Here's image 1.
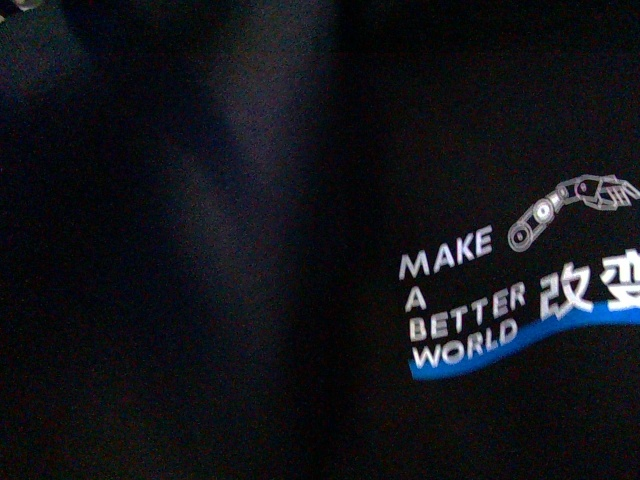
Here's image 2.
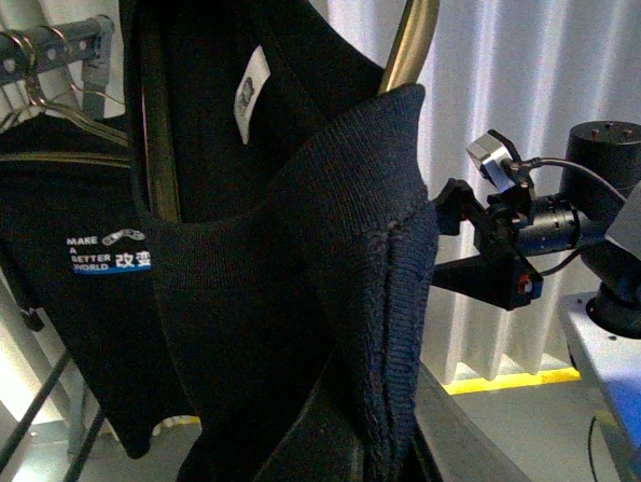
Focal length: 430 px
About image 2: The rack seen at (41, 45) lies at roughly 517 mm from the camera.
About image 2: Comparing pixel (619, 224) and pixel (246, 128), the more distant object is pixel (619, 224).
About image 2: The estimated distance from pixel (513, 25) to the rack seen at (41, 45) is 836 mm.
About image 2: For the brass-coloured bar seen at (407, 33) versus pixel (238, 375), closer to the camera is the brass-coloured bar seen at (407, 33).
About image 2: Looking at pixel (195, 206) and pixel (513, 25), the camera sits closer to pixel (195, 206).
